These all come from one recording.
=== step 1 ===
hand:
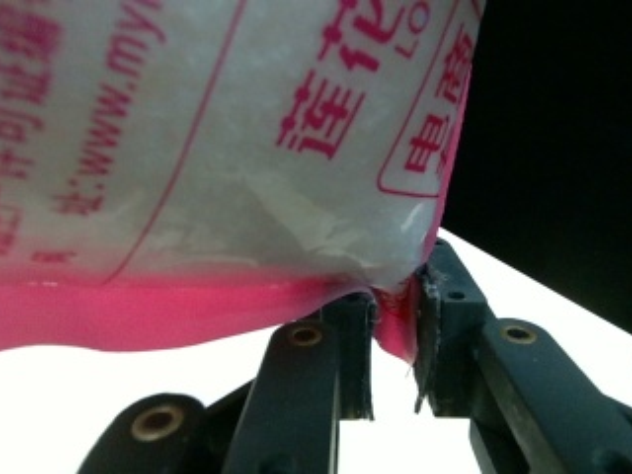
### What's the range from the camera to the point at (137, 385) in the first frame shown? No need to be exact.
16 centimetres

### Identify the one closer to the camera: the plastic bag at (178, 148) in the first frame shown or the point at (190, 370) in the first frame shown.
the plastic bag at (178, 148) in the first frame shown

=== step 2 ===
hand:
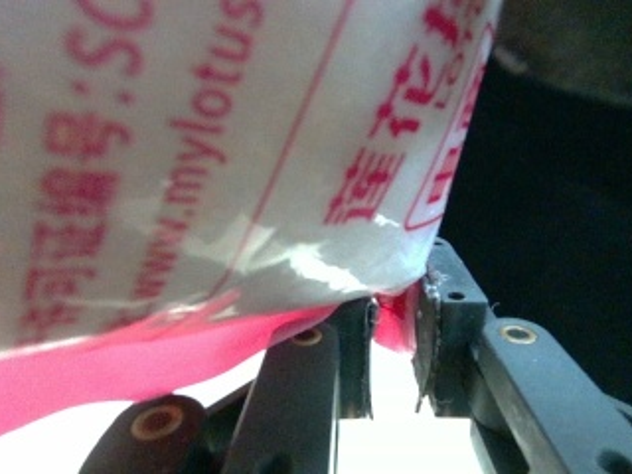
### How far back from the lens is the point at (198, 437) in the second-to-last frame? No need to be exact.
6 centimetres

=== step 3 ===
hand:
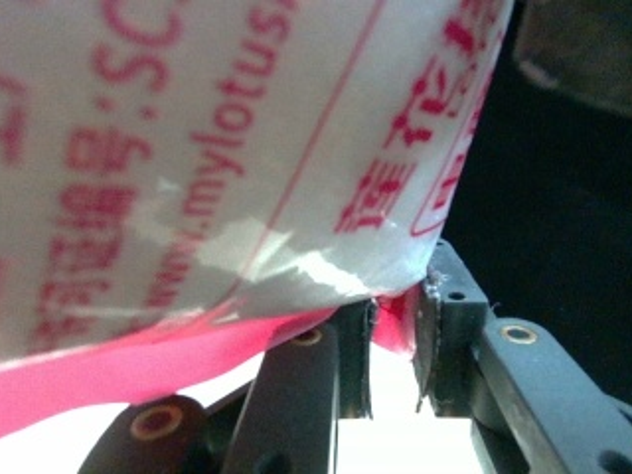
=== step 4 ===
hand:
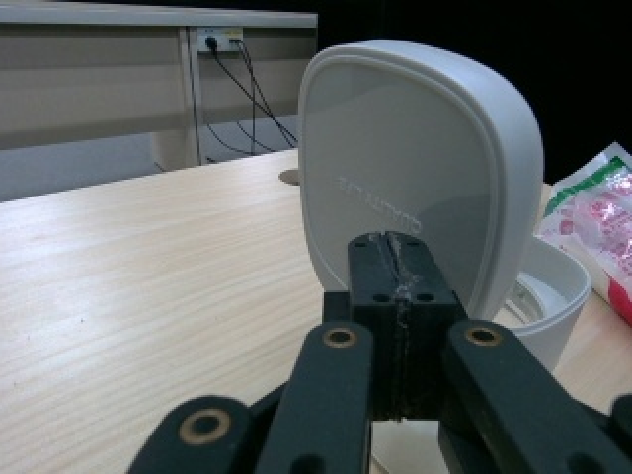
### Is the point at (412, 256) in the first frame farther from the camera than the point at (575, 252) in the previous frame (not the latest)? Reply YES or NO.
NO

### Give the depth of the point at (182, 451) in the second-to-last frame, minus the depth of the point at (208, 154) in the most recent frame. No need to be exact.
-171 centimetres

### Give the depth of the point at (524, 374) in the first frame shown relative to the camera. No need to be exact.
6 centimetres

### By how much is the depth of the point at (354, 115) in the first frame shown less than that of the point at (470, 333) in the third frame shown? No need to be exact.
2 centimetres

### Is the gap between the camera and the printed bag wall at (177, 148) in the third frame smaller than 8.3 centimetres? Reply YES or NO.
YES

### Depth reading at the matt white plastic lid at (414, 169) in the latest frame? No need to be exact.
11 centimetres

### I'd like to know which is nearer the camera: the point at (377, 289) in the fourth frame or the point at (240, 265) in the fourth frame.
the point at (377, 289) in the fourth frame

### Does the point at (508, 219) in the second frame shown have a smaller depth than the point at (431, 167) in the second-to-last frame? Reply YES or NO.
NO

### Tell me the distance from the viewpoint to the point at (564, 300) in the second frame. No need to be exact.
24 centimetres

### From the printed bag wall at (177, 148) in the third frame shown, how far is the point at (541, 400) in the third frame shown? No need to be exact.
6 centimetres

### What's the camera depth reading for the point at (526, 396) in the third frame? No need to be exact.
6 centimetres

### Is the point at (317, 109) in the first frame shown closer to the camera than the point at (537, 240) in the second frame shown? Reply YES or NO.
YES

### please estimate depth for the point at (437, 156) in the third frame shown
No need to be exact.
7 centimetres

